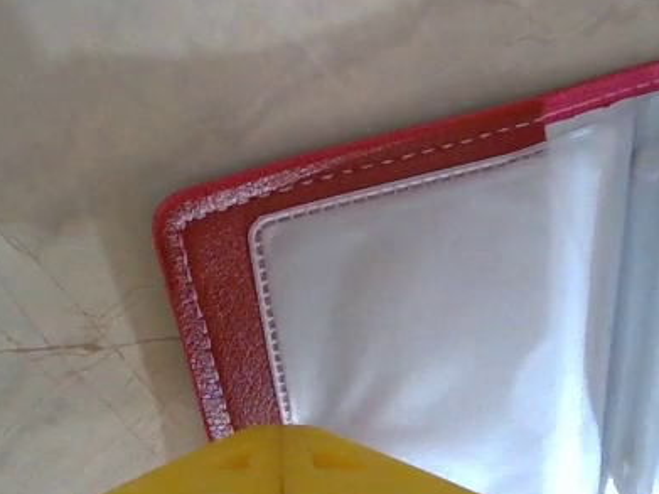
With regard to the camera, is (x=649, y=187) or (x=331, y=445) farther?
(x=649, y=187)

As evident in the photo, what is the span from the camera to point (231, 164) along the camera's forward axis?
89mm

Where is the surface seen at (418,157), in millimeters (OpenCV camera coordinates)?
(13, -13, 95)

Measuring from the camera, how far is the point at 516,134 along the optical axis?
9.8 centimetres

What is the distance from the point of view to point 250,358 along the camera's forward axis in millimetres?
101

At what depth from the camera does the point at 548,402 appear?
0.412 feet

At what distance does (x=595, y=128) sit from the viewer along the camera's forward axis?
103mm

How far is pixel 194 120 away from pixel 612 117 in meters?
0.064

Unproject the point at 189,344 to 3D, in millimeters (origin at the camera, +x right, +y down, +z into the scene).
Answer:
(-20, 14, 96)

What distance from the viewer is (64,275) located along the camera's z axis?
0.287 ft

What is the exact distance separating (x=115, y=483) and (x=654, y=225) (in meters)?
0.101

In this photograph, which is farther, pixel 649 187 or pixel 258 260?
pixel 649 187

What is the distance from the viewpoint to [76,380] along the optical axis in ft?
0.314

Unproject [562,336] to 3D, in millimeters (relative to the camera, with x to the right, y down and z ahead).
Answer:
(40, 15, 119)

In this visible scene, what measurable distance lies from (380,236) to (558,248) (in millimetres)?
32

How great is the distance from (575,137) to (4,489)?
0.337ft

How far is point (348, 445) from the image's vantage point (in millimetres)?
84

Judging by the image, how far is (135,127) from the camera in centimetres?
8.2

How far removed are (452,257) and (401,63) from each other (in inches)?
1.24

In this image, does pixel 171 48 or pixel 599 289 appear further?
pixel 599 289

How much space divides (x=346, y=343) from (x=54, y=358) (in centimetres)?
4.4
